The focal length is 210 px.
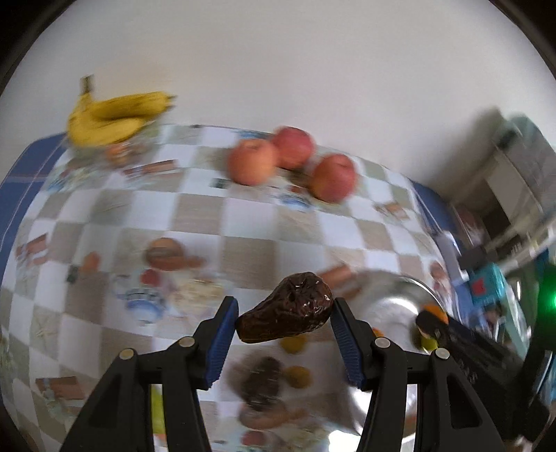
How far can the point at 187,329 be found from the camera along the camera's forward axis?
0.615 ft

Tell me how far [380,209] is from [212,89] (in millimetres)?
383

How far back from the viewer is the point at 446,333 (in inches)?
4.84

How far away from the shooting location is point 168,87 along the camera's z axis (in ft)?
0.876

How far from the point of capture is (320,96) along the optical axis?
0.321m

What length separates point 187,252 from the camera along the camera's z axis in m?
0.224

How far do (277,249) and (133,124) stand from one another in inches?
11.24

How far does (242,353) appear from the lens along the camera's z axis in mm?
192

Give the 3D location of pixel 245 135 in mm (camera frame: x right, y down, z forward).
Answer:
(-69, -207, 364)

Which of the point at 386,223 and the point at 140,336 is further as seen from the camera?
the point at 386,223

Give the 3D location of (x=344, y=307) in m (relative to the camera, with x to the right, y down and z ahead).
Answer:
(0.032, 0.033, 0.103)

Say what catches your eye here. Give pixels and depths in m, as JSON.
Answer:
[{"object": "steel bowl", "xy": [393, 303], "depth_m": 0.270}, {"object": "dark brown wrinkled fruit", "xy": [287, 318], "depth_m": 0.104}]

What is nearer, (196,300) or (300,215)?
(196,300)

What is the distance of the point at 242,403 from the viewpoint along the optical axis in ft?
0.540

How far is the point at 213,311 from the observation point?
0.205m

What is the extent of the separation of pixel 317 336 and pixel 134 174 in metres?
0.336

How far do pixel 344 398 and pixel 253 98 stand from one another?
47.5 centimetres

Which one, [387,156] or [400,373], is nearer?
[400,373]
